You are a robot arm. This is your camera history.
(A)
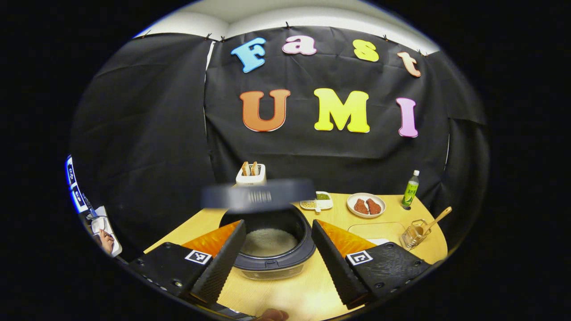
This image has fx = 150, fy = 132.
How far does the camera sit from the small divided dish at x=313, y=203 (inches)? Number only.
23.9
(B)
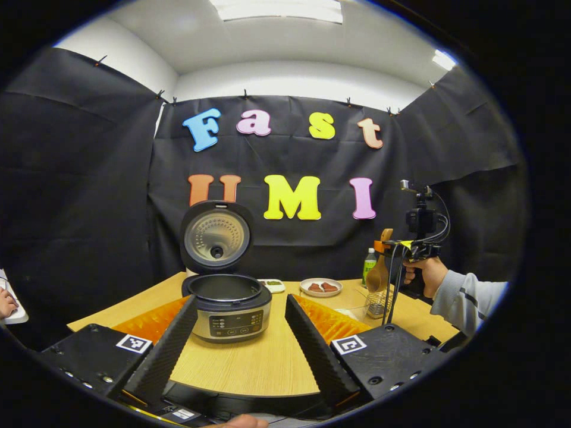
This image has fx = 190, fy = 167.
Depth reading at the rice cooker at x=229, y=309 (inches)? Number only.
13.2
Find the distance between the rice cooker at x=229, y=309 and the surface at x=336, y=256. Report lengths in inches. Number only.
34.8
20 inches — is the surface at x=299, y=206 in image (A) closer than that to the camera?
no
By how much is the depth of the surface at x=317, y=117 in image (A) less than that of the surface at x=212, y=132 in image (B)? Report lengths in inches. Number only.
11.2
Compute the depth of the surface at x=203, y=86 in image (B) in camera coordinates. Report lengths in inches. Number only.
44.0
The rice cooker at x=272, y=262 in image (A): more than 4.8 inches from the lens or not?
yes
